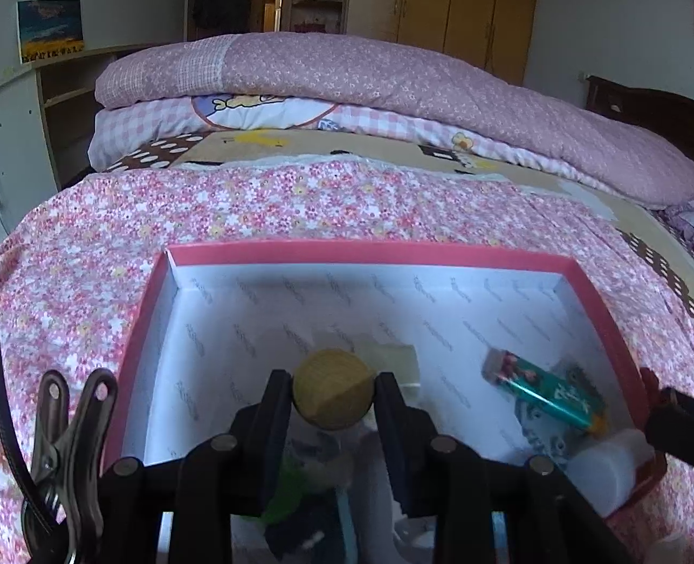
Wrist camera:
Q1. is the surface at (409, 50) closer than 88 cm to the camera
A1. yes

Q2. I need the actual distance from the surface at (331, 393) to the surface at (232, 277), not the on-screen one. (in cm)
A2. 10.2

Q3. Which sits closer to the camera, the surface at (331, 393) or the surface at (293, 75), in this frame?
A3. surface at (331, 393)

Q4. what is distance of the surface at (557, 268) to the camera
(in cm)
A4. 21.2

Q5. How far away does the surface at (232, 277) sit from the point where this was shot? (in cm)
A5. 18.1

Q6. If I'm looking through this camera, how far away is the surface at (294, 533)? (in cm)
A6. 9.4

